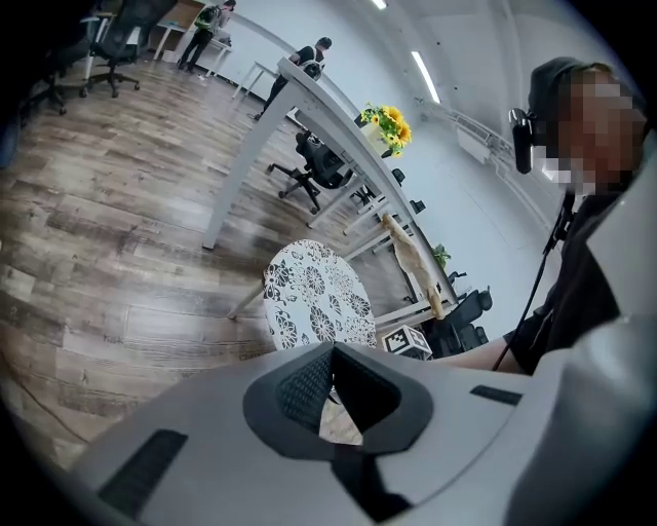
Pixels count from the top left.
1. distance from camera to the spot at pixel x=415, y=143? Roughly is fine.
11 feet.
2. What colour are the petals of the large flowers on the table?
Yellow
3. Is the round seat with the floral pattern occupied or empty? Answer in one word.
Empty
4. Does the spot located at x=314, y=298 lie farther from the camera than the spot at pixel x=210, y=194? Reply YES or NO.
NO.
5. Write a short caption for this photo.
Tilted wide-angle view of a bright workspace
